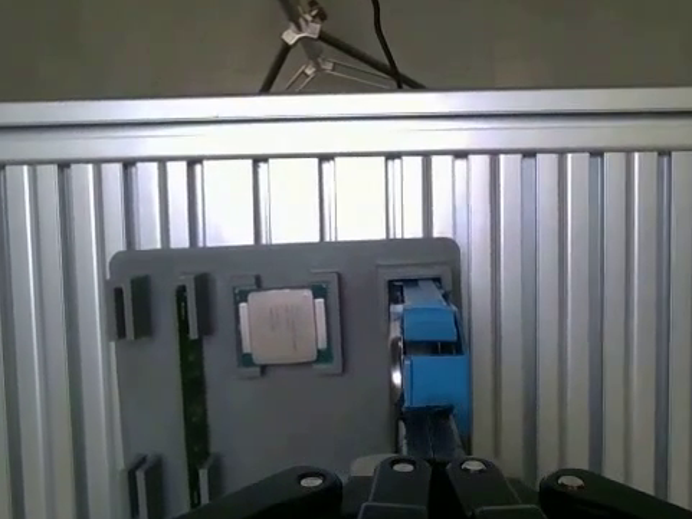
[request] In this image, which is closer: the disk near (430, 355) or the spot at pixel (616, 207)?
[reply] the disk near (430, 355)
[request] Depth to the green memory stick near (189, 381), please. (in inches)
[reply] 12.6 in
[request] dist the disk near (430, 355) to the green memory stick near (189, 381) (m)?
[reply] 0.175 m
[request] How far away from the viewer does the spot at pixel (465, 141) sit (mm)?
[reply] 331 mm
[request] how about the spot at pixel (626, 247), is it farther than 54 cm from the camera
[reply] no
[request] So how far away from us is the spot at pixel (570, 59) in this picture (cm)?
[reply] 110.5 cm
